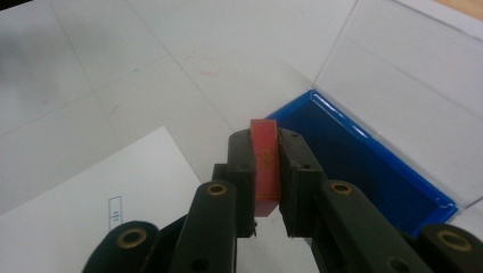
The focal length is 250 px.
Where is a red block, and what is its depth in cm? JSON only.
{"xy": [263, 131], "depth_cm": 10.8}
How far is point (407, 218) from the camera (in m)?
0.16
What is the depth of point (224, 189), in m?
0.07
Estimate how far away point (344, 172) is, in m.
0.18
